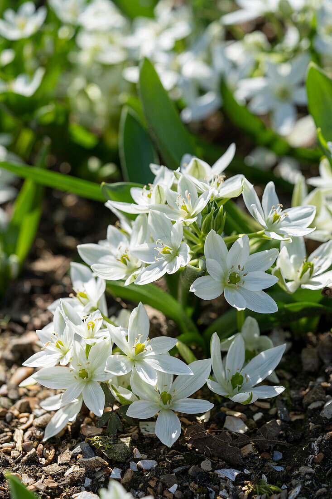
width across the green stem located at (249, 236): 0.3 centimetres.
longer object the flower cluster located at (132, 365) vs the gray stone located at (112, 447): The flower cluster.
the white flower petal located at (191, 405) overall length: 1.6 centimetres.
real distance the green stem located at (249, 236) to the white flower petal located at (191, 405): 7.1 centimetres.
